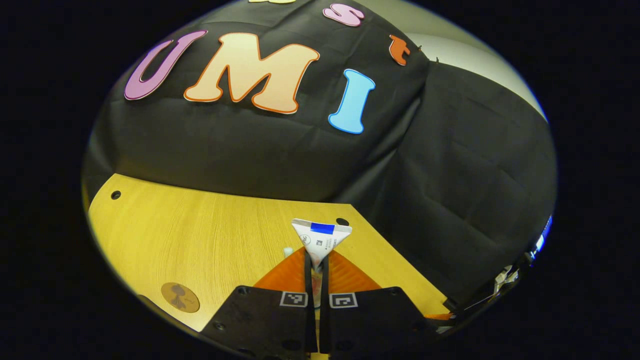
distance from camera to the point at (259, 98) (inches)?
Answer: 14.6 inches
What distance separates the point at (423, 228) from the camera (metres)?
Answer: 0.601 metres
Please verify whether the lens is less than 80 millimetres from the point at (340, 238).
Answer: no
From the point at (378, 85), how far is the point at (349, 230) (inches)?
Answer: 25.6 inches
